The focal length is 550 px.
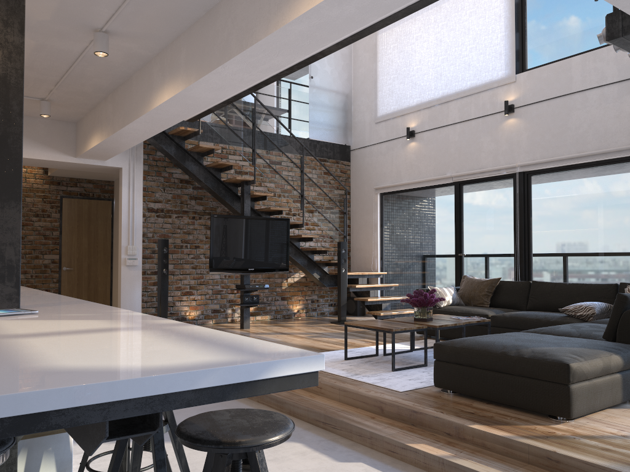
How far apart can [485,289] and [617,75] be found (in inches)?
109

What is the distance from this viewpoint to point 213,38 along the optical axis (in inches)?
148

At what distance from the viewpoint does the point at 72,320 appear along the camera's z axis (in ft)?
6.21

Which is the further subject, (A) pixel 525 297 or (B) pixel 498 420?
(A) pixel 525 297

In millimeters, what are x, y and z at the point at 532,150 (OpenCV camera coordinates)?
(2697, -1161, 6765)

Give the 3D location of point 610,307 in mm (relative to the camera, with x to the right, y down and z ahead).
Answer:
(2863, 614, 5295)

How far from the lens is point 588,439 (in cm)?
279

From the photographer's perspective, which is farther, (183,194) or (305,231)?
(305,231)

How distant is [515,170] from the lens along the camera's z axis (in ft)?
22.8

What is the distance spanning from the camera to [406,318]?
5.31 meters

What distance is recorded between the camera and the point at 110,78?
524 centimetres

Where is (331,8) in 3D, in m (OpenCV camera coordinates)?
(0.08, -1.22, 2.83)

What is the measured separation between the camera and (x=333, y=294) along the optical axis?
30.5 ft

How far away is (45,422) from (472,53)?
7700mm

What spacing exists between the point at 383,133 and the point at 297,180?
204 centimetres

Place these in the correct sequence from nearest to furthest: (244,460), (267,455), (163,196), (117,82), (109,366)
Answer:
(109,366) → (244,460) → (267,455) → (117,82) → (163,196)

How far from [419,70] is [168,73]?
16.2ft

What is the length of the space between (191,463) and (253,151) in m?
4.96

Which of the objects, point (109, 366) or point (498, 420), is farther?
point (498, 420)

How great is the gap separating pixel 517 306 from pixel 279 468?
422cm

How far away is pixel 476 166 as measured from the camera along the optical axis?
24.4ft

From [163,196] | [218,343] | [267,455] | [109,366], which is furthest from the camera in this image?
[163,196]

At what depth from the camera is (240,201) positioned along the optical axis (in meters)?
7.74
